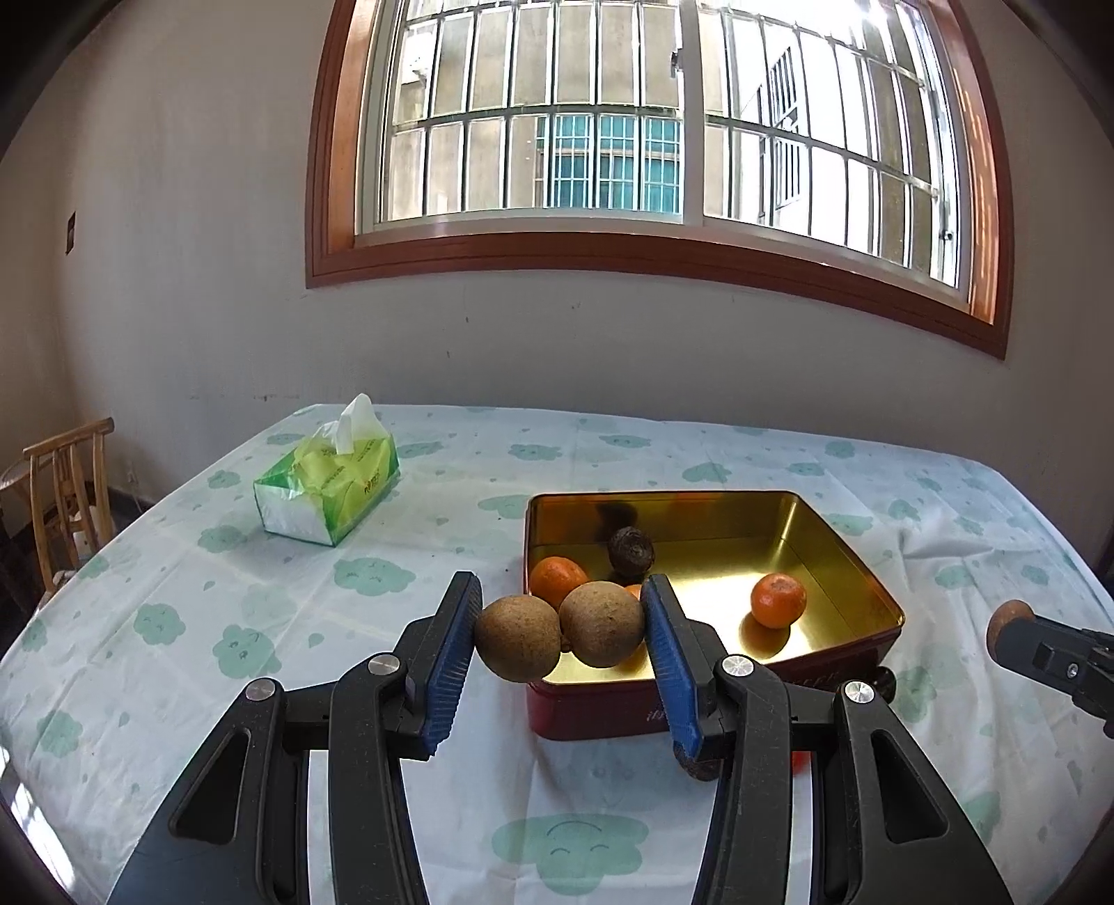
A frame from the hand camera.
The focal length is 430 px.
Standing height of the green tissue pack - 8.5 centimetres
